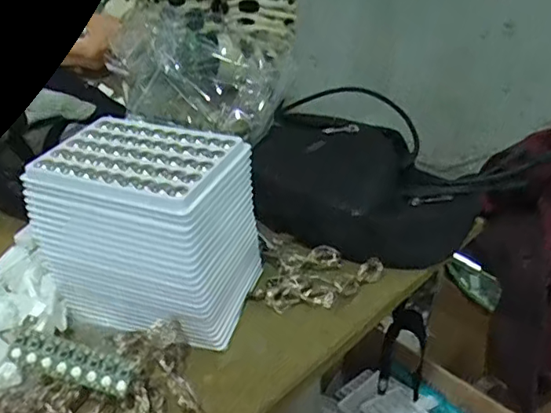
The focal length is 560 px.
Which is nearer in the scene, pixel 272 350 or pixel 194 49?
pixel 272 350

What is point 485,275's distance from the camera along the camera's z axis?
1.00 metres

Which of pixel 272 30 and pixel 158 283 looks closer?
pixel 158 283

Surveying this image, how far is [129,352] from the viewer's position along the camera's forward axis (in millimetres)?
367

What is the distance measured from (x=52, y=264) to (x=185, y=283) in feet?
0.37

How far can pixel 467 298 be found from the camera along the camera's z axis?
39.11 inches

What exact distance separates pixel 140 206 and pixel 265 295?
13.9cm

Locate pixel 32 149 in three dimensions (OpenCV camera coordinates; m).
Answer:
(-0.245, -0.057, 0.563)

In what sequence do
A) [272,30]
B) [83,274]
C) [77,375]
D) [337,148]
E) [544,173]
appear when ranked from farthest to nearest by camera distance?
[544,173] > [272,30] > [337,148] > [83,274] > [77,375]

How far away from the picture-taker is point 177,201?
0.33m

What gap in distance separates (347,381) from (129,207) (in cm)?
69.2

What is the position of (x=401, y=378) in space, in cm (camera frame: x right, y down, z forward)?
(20.8, 28.5, 92.3)

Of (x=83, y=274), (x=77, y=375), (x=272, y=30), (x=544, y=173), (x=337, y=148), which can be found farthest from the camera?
(x=544, y=173)

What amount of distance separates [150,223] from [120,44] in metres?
0.69

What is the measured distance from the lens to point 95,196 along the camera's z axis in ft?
1.16

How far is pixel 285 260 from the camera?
454 millimetres

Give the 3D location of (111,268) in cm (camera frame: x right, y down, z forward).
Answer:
(-11.2, 4.2, 37.9)

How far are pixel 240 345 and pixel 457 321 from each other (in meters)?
0.75

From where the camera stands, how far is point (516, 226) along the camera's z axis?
0.92 m

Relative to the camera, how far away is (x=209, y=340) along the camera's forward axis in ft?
1.29

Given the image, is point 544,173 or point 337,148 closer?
point 337,148

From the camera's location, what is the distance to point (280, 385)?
0.38 meters

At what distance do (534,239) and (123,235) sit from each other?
0.76m
